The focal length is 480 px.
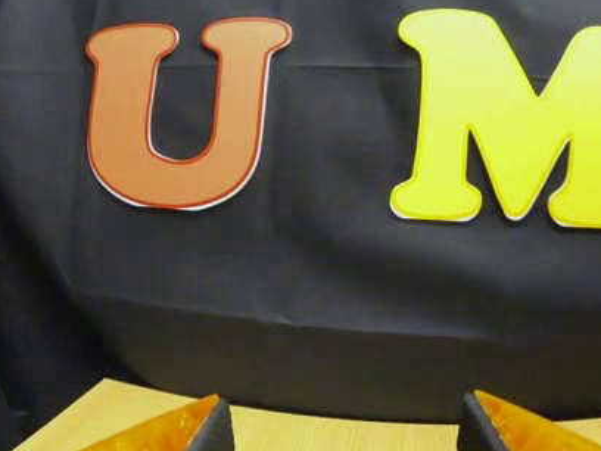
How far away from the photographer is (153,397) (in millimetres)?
700

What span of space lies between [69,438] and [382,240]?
541mm

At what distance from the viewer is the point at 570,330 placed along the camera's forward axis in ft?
1.77

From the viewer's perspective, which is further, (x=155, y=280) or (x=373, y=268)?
(x=155, y=280)

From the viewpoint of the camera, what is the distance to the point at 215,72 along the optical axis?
2.038 feet

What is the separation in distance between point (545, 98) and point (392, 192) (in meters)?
0.24

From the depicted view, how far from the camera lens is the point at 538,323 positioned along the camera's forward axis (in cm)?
55.0

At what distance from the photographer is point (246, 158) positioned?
0.62m

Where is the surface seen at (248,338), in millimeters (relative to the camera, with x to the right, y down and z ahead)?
(-76, 178, 639)

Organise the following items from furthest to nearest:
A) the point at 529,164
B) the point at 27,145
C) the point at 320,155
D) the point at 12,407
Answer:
1. the point at 12,407
2. the point at 27,145
3. the point at 320,155
4. the point at 529,164

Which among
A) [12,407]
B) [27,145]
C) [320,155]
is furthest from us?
[12,407]

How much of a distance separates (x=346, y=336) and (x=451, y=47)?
1.471ft

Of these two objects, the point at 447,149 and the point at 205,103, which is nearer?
the point at 447,149

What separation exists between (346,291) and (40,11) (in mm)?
725

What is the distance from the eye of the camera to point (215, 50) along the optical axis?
2.024 ft

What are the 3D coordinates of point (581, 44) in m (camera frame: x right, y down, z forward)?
(0.352, -0.264, 0.482)

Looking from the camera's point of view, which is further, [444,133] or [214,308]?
[214,308]

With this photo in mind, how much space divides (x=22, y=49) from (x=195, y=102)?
0.35 meters

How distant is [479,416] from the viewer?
0.12 metres

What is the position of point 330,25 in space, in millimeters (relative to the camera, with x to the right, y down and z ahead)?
(34, -303, 578)

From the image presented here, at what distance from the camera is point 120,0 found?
643 millimetres

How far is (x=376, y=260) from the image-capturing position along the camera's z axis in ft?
1.93

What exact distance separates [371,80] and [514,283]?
349 millimetres
